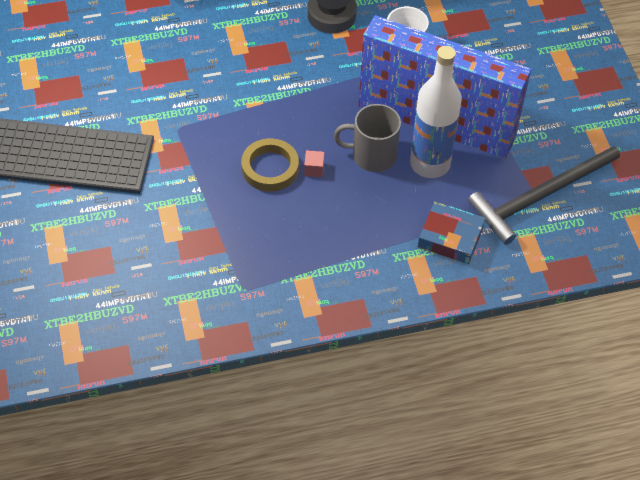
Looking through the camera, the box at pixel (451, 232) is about 2.3 meters away.
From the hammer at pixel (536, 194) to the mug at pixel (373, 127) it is 0.3 meters.
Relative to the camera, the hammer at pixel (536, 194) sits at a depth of 2.4 meters.
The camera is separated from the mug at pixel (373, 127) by 2.5 meters.
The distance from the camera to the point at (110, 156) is 2.4 meters.
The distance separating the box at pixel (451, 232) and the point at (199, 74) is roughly 0.6 meters.
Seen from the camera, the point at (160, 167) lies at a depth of 2.4 meters.
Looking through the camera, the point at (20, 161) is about 2.4 meters away.
